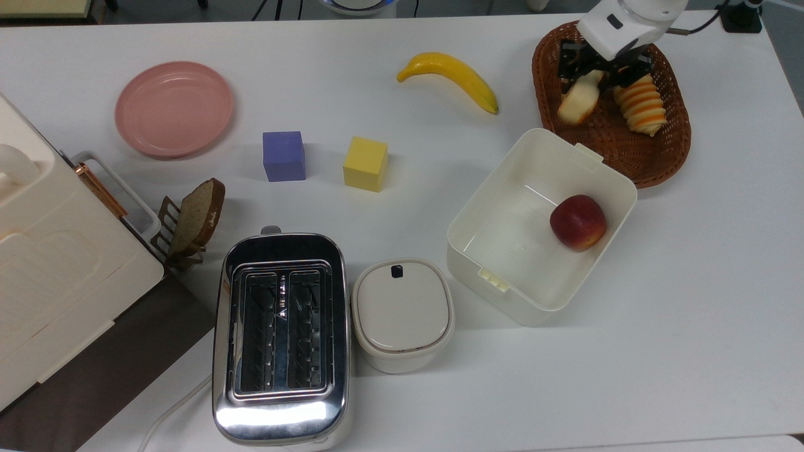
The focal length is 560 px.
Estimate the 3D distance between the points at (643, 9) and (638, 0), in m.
0.012
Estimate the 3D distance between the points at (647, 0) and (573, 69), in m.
0.201
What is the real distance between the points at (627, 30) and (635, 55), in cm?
8.5
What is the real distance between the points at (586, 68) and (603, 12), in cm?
13.7
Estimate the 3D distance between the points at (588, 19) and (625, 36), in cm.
4.9
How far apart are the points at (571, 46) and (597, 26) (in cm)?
11.6
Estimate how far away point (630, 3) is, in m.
0.678
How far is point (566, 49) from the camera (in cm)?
80.7
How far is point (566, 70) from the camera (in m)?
0.853
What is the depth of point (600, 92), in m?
0.889
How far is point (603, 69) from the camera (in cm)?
83.1
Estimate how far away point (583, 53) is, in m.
0.804
